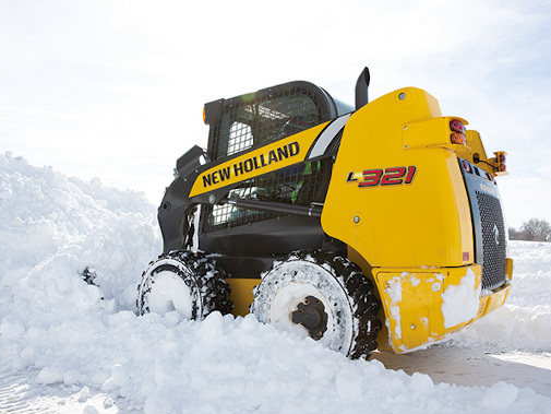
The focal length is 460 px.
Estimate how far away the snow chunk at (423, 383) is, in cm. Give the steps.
Edge pixels: (408, 384), (434, 384)
True size ≈ 15.4 cm
Size in pixels = 434 − 408 = 26 px
Depth = focal length × true size / size in pixels = 460 × 15.4 / 26 = 272.5 cm
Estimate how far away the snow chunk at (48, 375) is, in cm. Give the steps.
Edge pixels: (37, 375), (63, 375)
True size ≈ 19.6 cm
Size in pixels = 63 − 37 = 26 px
Depth = focal length × true size / size in pixels = 460 × 19.6 / 26 = 346.8 cm
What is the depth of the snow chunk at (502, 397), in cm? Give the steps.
Edge pixels: (481, 397), (517, 397)
True size ≈ 20.0 cm
Size in pixels = 517 − 481 = 36 px
Depth = focal length × true size / size in pixels = 460 × 20.0 / 36 = 255.6 cm
